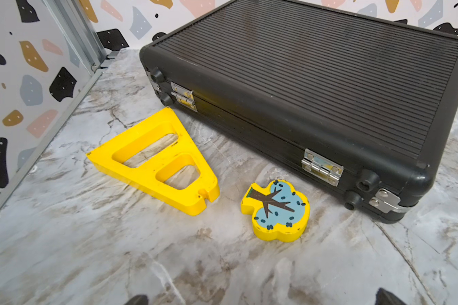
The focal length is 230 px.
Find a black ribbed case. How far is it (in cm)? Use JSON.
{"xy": [311, 79], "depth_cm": 21.1}
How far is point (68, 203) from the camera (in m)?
0.210
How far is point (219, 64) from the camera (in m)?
0.223
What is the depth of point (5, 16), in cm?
28.5
